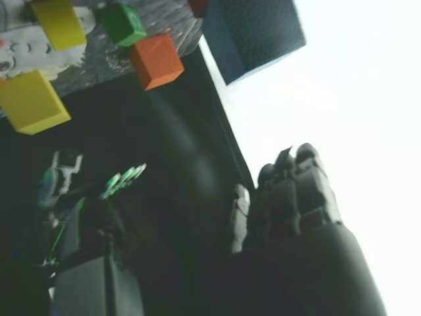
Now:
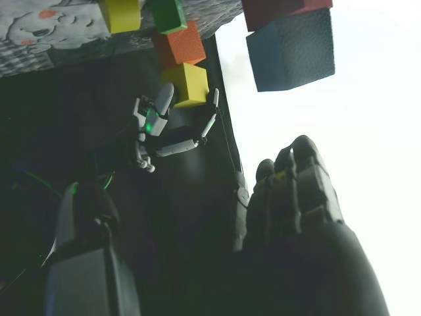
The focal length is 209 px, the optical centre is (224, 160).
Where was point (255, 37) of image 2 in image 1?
[206, 23]
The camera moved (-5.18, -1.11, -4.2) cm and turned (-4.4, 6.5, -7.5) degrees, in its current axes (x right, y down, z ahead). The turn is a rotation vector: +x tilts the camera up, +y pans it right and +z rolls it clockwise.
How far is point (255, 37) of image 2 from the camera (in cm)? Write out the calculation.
Match in image 1: (206, 23)
Lens distortion: small
With the camera's turn undone = (206, 23) rotated by (4.4, -6.5, 7.5) degrees = (201, -6)
Disparity in x = 201 - 255 = -54 px
Pixels from centre = 201 - 224 = -23 px
Depth = (focal length * move right - pixels from centre * move ahead) / disparity = (209 * (-5.18) - (-23) * (-4.2)) / (-54) = (-1082.62 - 96.6) / (-54) = -1179.22 / (-54) = 21.8 cm
